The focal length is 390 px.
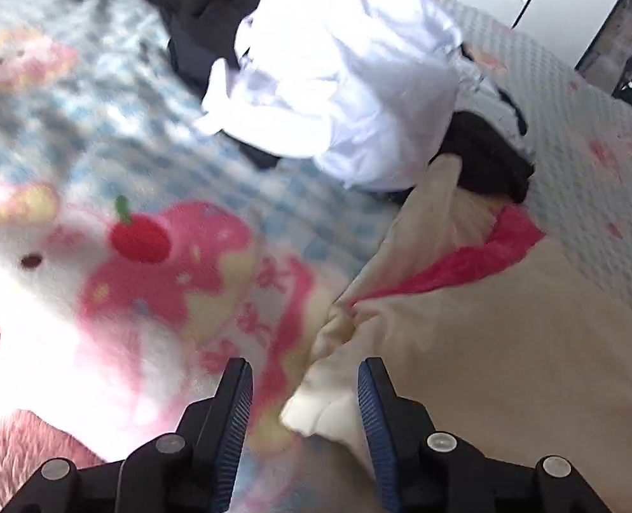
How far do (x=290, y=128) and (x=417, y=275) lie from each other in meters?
0.13

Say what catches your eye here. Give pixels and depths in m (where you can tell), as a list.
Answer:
- blue-checked fleece blanket (88, 126): 0.211 m
- soft cream folded garment (521, 342)

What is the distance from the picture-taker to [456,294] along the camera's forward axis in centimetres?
21.0

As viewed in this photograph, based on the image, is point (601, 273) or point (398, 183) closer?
point (398, 183)

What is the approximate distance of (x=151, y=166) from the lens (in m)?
0.21

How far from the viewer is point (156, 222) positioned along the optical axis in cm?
17.7

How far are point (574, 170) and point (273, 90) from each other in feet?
2.13

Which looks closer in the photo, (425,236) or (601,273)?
(425,236)

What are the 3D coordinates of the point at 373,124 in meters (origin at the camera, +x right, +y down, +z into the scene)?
(0.040, -0.090, 0.257)

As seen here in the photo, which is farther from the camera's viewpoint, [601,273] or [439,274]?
[601,273]

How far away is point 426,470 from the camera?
0.07 metres

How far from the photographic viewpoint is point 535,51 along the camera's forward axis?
3.002 feet

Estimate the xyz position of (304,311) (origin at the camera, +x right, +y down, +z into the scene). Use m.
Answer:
(-0.006, 0.028, 0.195)

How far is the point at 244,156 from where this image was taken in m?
0.27

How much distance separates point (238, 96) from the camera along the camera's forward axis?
25.1cm

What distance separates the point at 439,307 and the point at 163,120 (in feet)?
0.73

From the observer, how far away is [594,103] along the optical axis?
93.9cm
